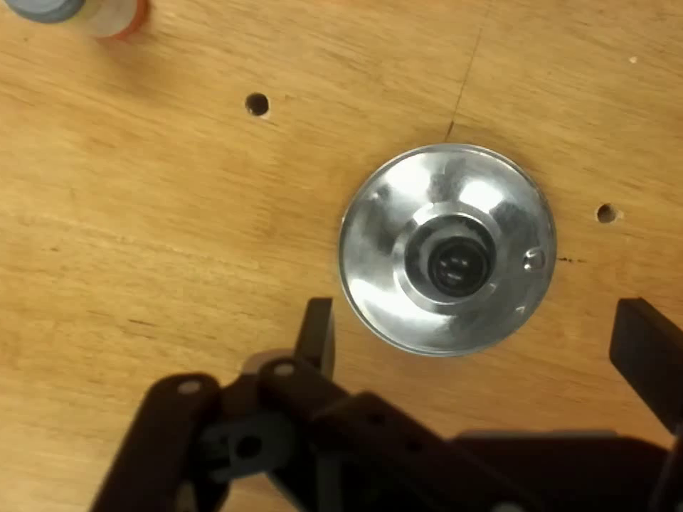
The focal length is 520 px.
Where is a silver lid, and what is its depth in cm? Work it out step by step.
Location: (447, 249)
Endpoints: (339, 249), (556, 249)
Size in the image = 556 − 339 = 217 px
True size ≈ 9.0 cm
Distance = focal length × true size ÷ size in the image = 520 × 9.0 ÷ 217 = 21.6 cm
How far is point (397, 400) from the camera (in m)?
0.247
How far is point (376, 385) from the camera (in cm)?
24.5
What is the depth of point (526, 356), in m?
0.244
